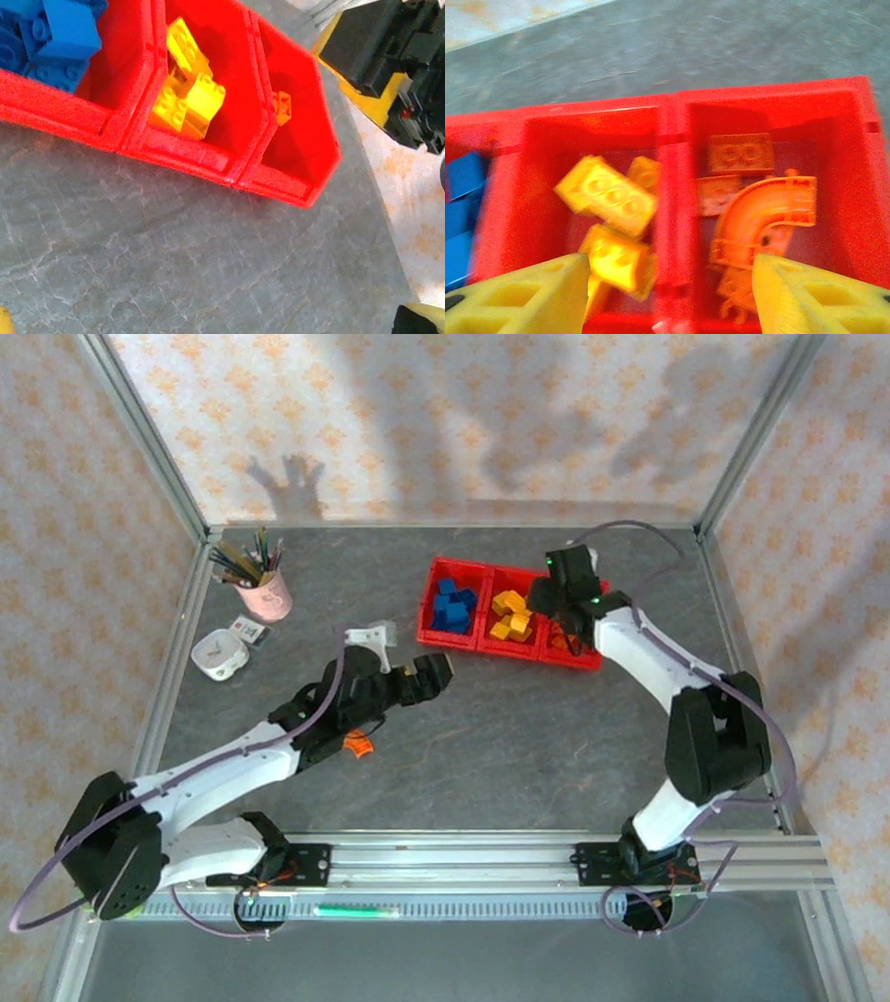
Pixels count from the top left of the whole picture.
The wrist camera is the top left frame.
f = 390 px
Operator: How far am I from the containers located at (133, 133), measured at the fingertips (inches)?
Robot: about 7.8 inches
